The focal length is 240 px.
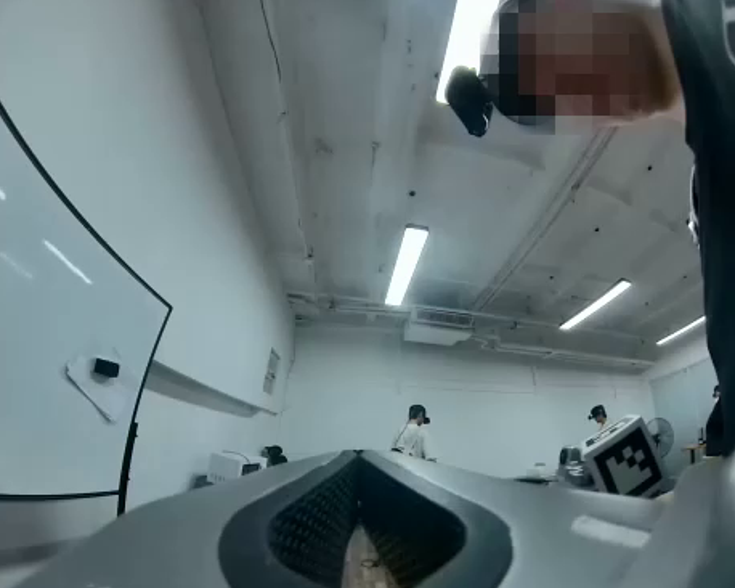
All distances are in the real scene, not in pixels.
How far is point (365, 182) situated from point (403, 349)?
266.1 cm

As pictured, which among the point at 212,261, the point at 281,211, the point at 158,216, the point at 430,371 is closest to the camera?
the point at 158,216

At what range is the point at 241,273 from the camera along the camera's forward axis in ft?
6.853

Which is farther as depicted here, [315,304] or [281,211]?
[315,304]

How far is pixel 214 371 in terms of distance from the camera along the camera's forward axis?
1.645 metres

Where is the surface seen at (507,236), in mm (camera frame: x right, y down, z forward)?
(1661, -724, 2694)

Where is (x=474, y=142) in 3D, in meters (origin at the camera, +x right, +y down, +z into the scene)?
(0.916, -1.353, 1.919)

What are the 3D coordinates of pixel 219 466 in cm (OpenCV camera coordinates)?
(-116.1, 128.6, 137.8)

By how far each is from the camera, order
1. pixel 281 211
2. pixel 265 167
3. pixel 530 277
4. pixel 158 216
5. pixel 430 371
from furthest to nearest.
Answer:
1. pixel 430 371
2. pixel 530 277
3. pixel 281 211
4. pixel 265 167
5. pixel 158 216

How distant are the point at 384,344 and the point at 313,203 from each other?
2472 millimetres

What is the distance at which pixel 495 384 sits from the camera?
145.03 inches

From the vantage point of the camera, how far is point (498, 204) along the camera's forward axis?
2384 millimetres

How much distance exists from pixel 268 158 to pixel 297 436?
11.236 ft

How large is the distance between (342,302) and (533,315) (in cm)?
345.1

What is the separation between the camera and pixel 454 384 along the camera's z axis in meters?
3.654

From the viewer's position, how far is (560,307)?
3.667 meters

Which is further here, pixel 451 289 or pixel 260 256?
pixel 451 289

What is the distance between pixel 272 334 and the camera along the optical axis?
291.4 cm

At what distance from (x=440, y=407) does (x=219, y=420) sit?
3.095 meters

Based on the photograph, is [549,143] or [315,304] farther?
[315,304]

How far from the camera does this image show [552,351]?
351.6 cm

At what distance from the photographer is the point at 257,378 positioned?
2.452 metres

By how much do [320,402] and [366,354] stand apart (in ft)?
3.533
